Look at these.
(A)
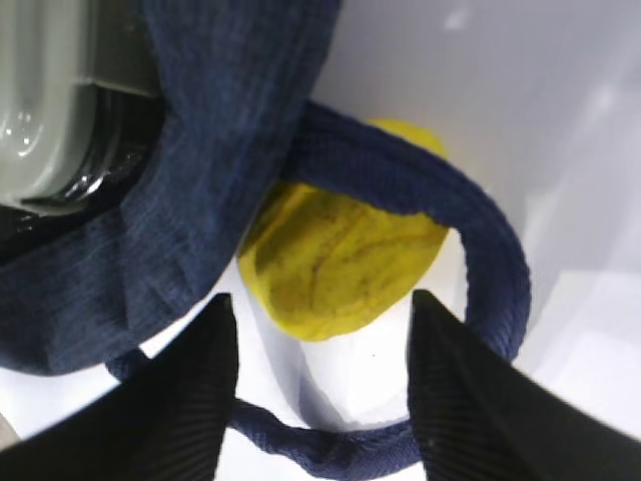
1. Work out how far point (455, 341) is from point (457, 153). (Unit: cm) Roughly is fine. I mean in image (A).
8 cm
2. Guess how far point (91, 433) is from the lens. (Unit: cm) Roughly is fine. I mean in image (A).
7 cm
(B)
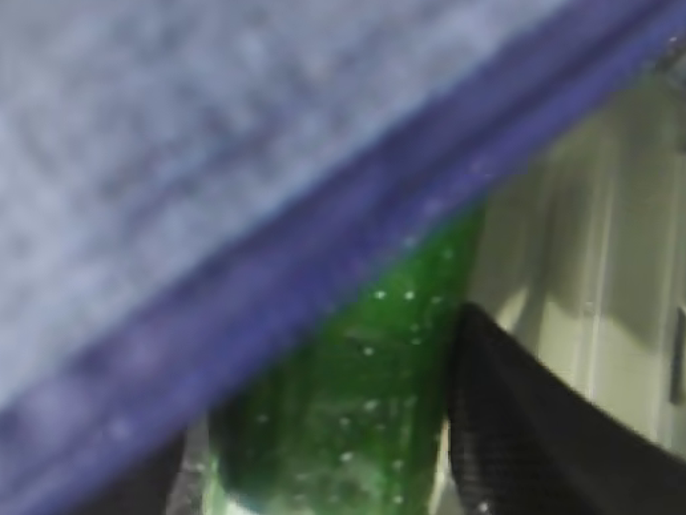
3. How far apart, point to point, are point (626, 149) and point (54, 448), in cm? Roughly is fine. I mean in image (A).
14 cm
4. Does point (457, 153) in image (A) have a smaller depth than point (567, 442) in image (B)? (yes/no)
no
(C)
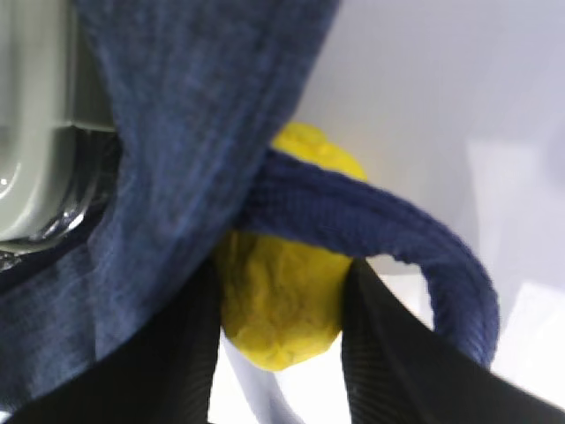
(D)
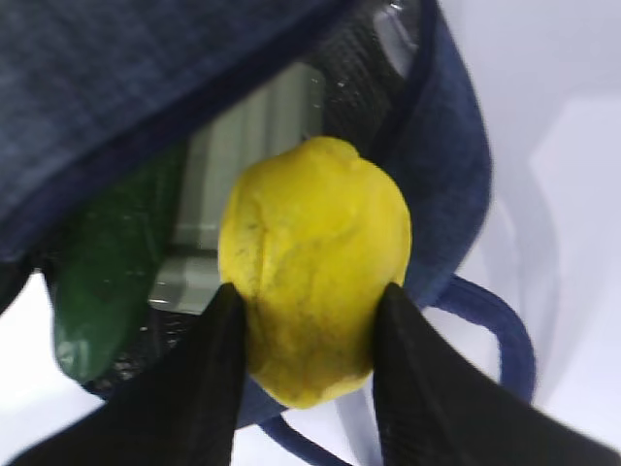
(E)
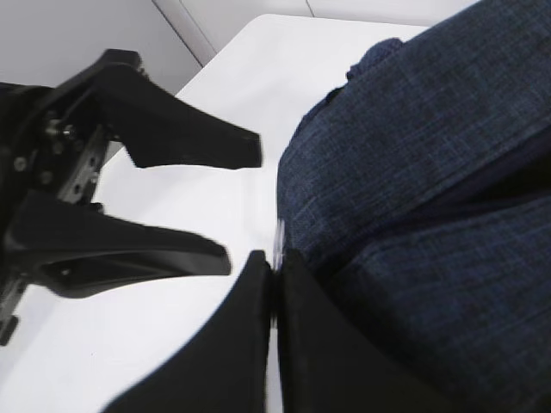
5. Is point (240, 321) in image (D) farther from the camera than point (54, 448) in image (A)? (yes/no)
yes
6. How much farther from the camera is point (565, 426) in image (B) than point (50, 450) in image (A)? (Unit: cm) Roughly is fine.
2 cm
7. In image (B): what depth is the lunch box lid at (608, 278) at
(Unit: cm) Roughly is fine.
14 cm
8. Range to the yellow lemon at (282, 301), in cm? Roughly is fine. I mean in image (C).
11 cm
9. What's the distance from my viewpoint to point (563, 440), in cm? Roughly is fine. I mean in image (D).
6 cm
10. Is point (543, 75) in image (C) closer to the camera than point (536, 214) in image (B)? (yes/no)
yes
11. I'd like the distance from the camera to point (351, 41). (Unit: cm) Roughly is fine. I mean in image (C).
14 cm
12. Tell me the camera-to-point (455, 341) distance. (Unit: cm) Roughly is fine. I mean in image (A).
9 cm
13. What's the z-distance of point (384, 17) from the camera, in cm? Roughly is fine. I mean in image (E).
52 cm
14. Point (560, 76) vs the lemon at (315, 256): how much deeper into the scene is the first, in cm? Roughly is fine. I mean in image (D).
11 cm
